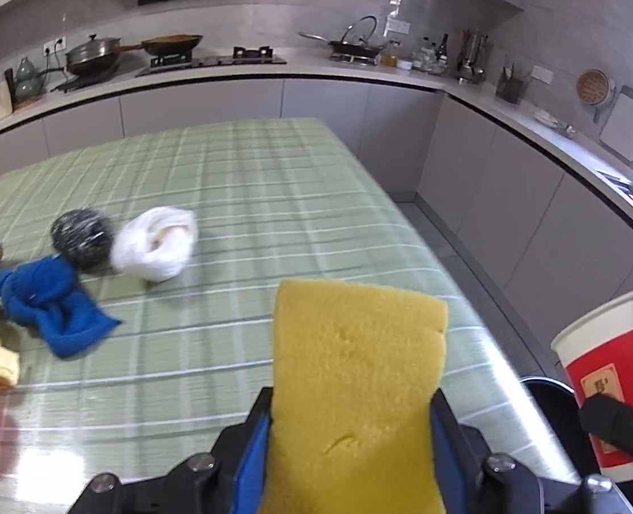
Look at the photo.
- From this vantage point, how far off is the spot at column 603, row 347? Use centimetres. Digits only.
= 10.7
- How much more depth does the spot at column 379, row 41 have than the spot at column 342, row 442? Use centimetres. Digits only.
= 177.8
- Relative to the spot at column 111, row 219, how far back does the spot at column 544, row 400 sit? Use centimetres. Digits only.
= 11.4
